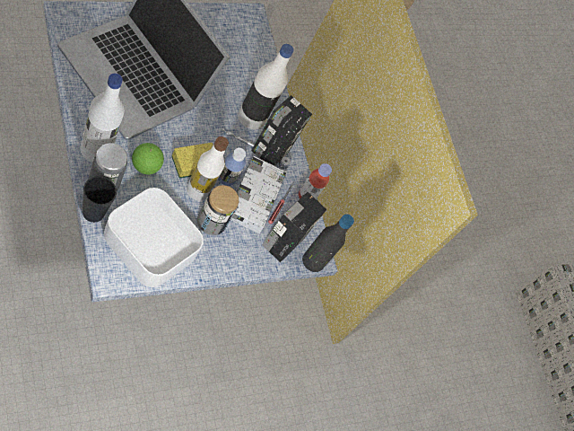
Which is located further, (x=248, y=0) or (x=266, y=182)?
(x=248, y=0)

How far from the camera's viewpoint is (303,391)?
2.806 m

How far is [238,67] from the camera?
8.206ft

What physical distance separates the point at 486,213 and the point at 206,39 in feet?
4.779

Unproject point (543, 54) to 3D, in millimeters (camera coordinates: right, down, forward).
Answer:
(1049, -657, 3802)

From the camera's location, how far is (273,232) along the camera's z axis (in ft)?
7.250

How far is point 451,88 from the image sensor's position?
3.555m

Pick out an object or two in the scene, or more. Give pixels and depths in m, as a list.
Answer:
- laptop [149,61]: 2.404 m

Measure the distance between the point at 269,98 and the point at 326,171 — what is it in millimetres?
233

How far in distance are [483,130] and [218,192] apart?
5.409 feet

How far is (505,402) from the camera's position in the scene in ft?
9.874

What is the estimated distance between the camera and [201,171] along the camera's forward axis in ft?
7.134

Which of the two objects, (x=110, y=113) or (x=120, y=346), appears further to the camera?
(x=120, y=346)

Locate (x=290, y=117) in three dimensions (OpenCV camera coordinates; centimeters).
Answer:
(0.8, -23.6, 223.8)

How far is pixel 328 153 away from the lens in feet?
9.291

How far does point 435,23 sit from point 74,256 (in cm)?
175.9

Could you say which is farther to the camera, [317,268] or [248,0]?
[248,0]

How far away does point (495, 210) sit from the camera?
132.07 inches
